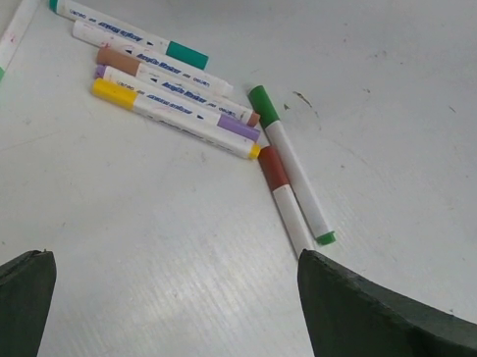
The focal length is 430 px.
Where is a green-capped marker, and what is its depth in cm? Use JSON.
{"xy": [260, 101], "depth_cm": 30.8}
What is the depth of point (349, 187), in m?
0.306
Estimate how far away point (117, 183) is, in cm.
28.2
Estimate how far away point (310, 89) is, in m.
0.326
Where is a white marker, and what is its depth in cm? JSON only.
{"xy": [87, 32], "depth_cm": 30.2}
